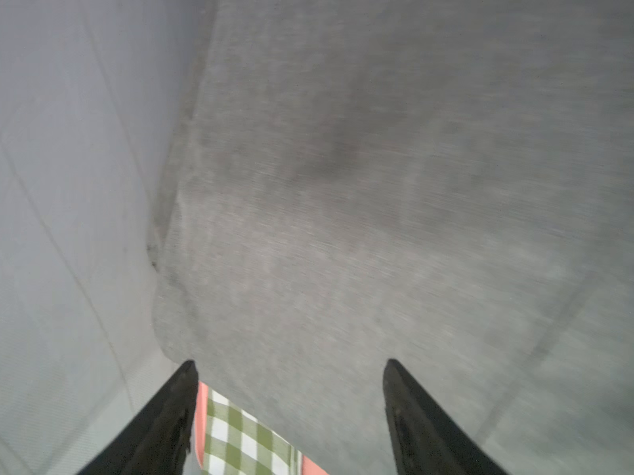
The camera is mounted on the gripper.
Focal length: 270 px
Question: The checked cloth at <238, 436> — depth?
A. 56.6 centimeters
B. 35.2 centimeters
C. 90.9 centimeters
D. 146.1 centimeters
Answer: B

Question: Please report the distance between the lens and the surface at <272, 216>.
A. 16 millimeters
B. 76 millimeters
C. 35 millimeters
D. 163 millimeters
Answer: D

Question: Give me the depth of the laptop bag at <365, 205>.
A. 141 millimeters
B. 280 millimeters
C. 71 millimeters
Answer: A

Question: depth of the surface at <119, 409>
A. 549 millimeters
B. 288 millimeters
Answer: B

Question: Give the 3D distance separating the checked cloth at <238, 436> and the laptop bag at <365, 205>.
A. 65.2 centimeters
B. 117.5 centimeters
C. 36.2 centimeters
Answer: C

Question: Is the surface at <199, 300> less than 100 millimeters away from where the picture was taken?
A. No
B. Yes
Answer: A

